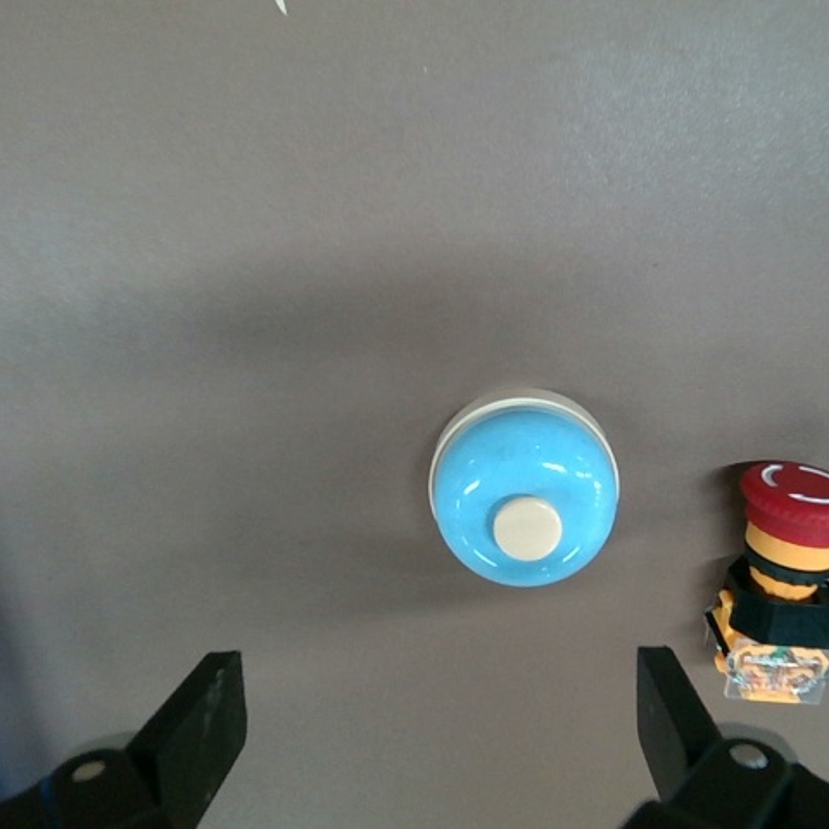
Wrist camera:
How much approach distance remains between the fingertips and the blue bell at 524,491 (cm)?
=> 3.7 cm
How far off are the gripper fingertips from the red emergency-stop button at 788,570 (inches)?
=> 4.6 in
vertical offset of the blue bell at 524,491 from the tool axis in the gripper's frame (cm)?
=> up by 3.4 cm
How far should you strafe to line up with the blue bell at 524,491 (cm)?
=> right by 2.3 cm
